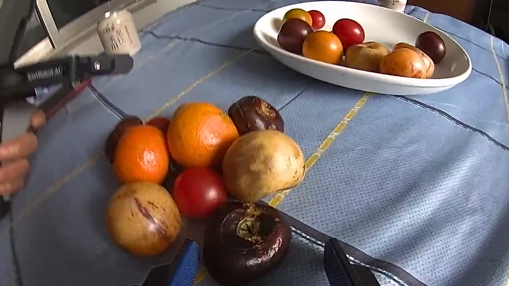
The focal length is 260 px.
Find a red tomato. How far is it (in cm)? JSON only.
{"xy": [200, 190], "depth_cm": 13.4}
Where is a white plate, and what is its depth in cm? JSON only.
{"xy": [388, 27], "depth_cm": 29.1}
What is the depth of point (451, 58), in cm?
21.2
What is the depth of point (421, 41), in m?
0.22
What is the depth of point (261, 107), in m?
0.17
